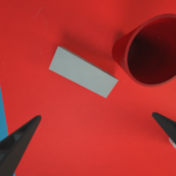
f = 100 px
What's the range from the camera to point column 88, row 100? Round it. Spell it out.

Nine inches.

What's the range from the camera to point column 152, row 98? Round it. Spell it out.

Ten inches.

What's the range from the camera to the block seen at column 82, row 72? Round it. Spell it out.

Seven inches.

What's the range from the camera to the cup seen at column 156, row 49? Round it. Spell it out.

Six inches.

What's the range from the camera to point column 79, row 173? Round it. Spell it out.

Fourteen inches.

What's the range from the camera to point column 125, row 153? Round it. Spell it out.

Twelve inches.

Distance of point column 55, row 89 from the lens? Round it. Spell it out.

Nine inches.

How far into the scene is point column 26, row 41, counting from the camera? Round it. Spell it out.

Eight inches.

